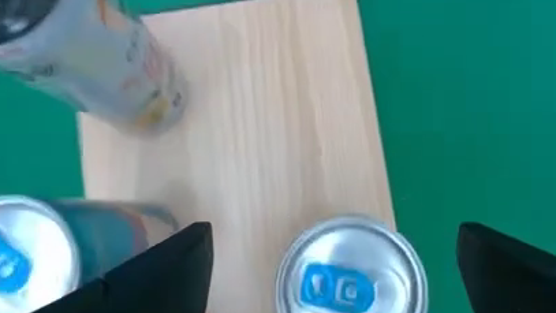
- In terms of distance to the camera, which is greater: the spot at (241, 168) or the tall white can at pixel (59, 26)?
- I'd go with the spot at (241, 168).
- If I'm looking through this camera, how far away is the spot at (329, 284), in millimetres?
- It's roughly 151 mm from the lens.
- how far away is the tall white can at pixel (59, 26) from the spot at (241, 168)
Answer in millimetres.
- Roughly 158 mm.
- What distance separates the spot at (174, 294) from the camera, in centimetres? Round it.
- About 8 cm.
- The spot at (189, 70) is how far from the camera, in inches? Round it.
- It's roughly 12 in from the lens.
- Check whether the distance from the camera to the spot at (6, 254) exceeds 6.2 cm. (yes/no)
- yes
